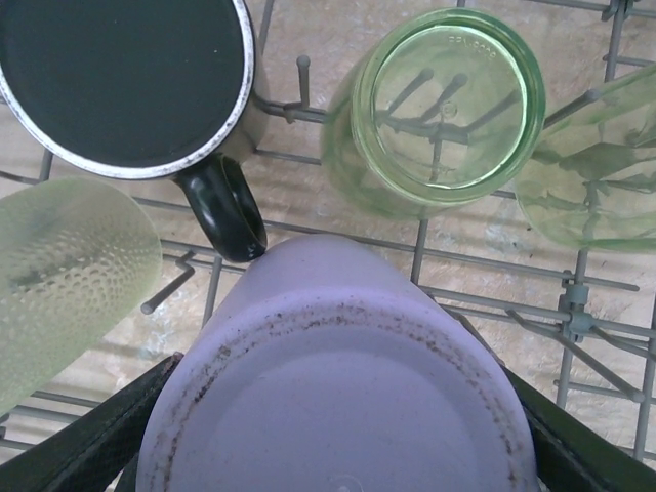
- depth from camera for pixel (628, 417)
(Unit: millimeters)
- 249 mm, roughly.
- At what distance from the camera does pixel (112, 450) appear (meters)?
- Pixel (112, 450) sits about 0.064 m away.
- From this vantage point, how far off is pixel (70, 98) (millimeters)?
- It's about 125 mm away.
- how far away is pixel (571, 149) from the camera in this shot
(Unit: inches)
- Around 6.8 in.
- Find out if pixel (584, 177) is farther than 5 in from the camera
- yes
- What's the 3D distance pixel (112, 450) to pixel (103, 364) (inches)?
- Around 8.8 in, point to point.
